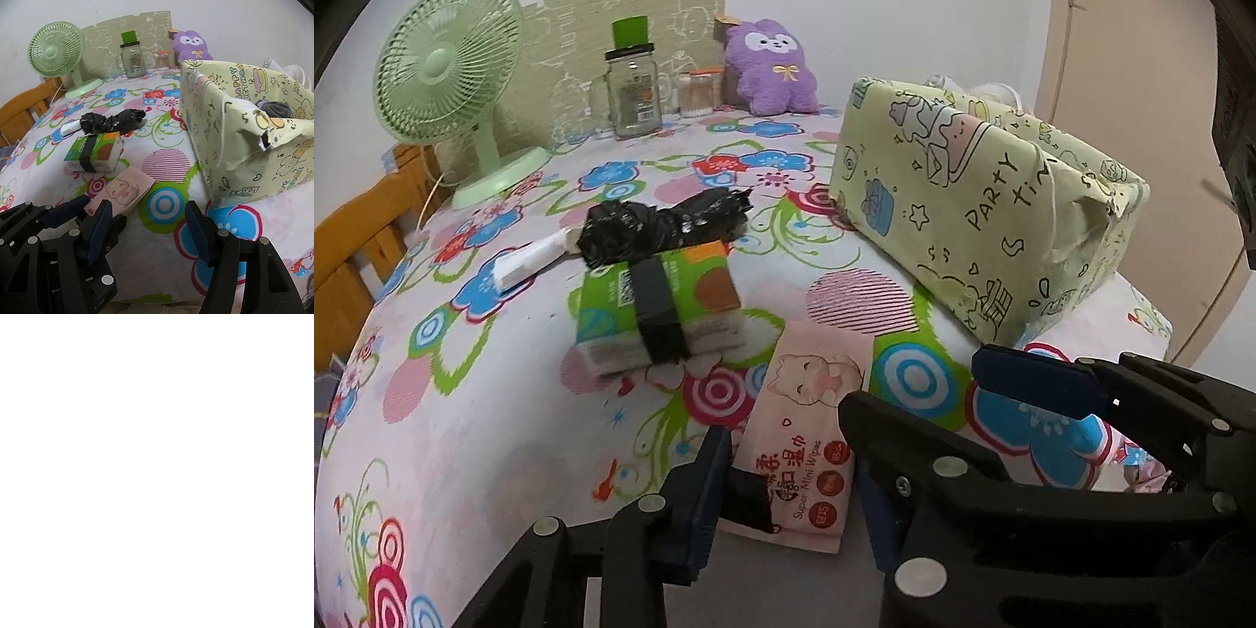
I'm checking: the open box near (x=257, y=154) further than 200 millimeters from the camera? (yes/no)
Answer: no
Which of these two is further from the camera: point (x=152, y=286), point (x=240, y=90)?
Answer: point (x=240, y=90)
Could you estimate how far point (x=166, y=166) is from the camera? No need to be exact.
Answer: 174 millimeters
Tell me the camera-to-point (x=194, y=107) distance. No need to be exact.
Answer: 137 millimeters
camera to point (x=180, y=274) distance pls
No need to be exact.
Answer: 91 millimeters
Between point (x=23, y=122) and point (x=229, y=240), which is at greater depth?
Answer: point (x=23, y=122)
